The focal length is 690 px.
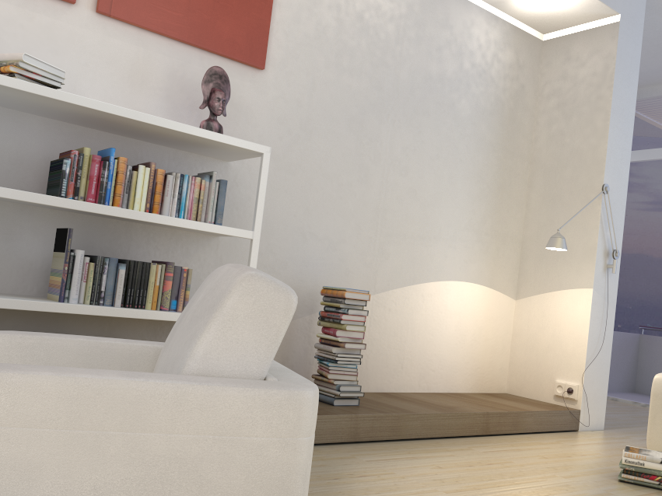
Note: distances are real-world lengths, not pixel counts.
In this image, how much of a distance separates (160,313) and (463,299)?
8.92ft

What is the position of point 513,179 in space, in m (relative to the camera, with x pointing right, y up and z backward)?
(1.51, 0.56, -5.69)

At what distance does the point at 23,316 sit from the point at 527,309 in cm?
383

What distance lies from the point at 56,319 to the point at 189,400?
2.30m

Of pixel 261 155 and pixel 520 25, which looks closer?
pixel 261 155

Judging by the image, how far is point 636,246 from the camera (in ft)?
36.4

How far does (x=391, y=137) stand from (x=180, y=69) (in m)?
1.60

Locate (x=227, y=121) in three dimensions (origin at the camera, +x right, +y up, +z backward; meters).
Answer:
(-0.61, 0.74, -4.10)

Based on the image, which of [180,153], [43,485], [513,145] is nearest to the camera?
[43,485]

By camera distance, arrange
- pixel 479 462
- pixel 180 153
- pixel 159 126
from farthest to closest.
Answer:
pixel 180 153 → pixel 479 462 → pixel 159 126

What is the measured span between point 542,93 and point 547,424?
2.75 meters

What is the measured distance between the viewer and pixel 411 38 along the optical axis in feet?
16.3

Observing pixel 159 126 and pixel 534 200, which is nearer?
pixel 159 126

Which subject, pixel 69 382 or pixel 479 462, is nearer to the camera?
pixel 69 382

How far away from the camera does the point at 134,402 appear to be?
1469 millimetres

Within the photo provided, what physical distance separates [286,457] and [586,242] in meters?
4.29

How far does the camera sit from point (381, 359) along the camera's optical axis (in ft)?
15.9

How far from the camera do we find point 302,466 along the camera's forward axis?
1601mm

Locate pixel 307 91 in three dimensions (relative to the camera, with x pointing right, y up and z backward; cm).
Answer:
(-15, 100, -444)

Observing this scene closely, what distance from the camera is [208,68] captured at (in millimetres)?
4018

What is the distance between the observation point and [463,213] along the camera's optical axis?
5.33 metres

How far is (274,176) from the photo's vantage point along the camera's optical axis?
4300mm

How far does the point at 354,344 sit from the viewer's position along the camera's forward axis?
410 centimetres
